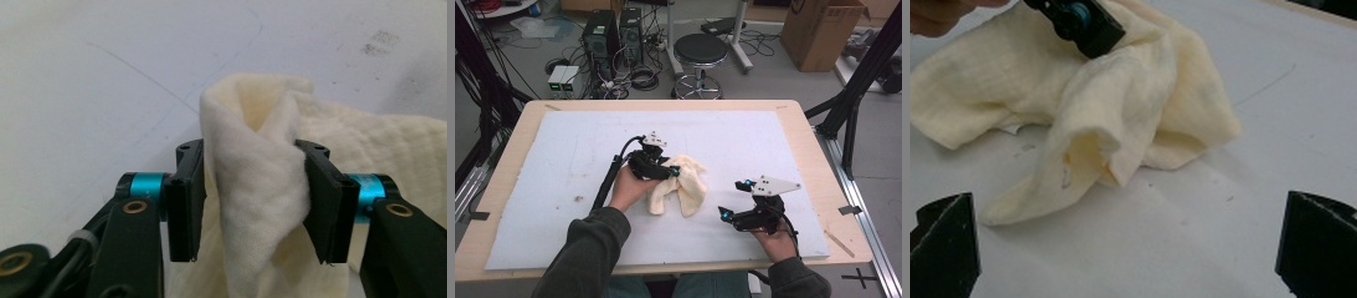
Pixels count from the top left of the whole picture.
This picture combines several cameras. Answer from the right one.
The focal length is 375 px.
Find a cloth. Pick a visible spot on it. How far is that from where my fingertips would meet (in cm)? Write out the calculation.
Where the fingertips would meet: at (1118, 219), depth: about 11.2 cm
Cloth: at (1094, 102), depth: about 16.3 cm
Forward = object depth - fingertip depth = 16.3 - 11.2 = 5.1 cm
Right of the fingertips: about -0.6 cm
Down from the fingertips: about -4.8 cm
Distance = sqrt(forward^2 + right^2 + down^2) = sqrt(5.1^2 + (-0.6)^2 + (-4.8)^2) = 7.0 cm
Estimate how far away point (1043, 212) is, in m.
0.184
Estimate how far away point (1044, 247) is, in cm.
18.5
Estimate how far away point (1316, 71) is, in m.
0.302
